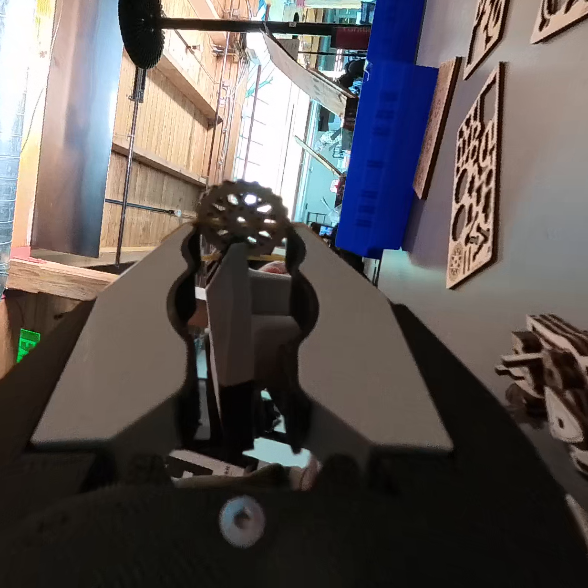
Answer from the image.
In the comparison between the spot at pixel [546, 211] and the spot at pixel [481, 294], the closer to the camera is the spot at pixel [546, 211].
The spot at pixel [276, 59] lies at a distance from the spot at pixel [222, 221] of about 155.7 cm.
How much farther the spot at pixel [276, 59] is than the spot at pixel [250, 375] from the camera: 124.0 cm.
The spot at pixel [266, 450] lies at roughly 54.3 cm from the camera.
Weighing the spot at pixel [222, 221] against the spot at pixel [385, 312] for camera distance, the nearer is the spot at pixel [385, 312].
